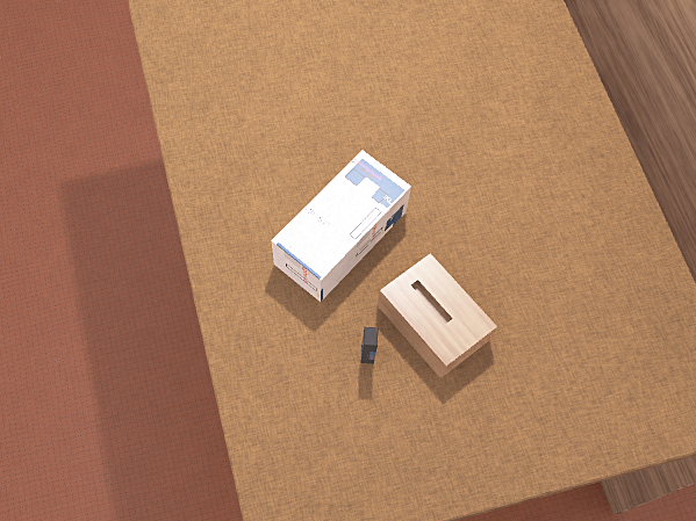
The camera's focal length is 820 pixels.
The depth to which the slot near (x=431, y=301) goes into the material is 1.2 centimetres.
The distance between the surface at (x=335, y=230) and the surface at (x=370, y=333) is 13.5 centimetres.
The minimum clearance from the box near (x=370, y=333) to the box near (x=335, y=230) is 7.5 centimetres.
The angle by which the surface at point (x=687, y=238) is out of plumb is 0°.
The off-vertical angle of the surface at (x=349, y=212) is 90°.
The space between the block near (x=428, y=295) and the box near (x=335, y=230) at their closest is 5.4 centimetres.
